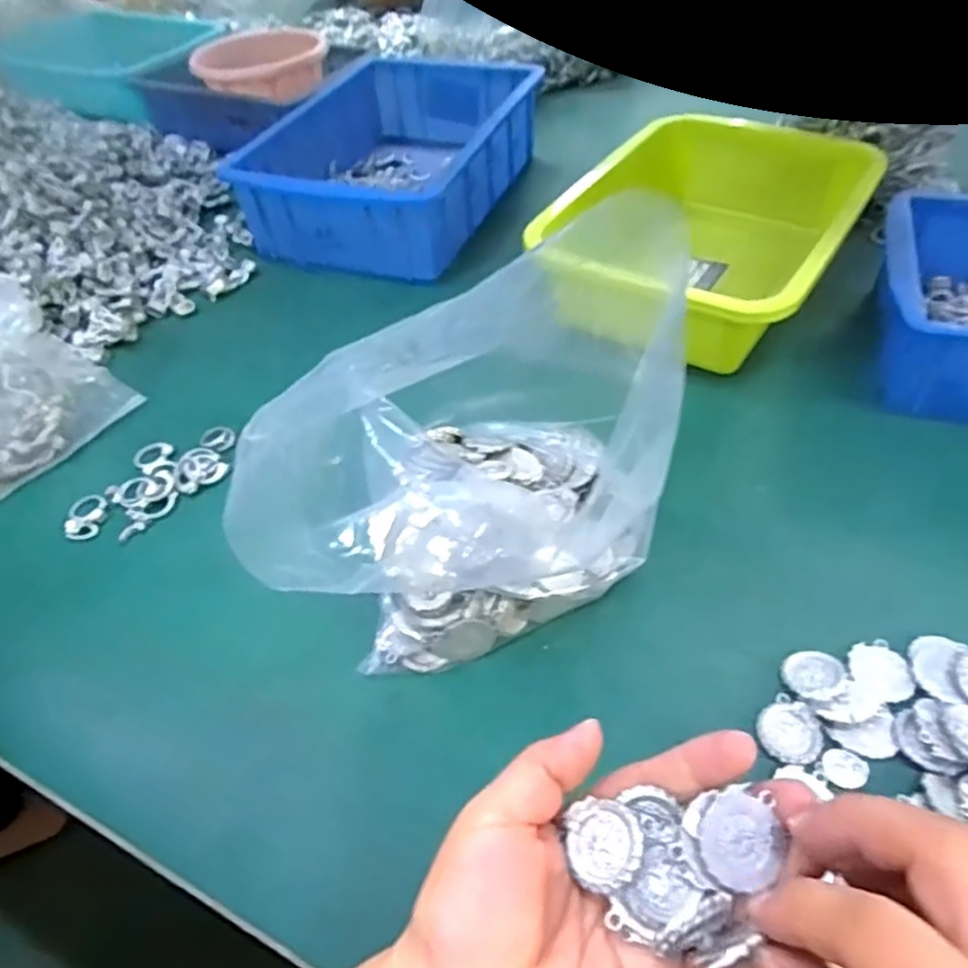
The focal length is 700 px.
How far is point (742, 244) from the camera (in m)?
0.49
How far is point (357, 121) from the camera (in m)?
0.64
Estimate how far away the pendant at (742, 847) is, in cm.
22.8
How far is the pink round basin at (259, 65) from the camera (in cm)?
76.8
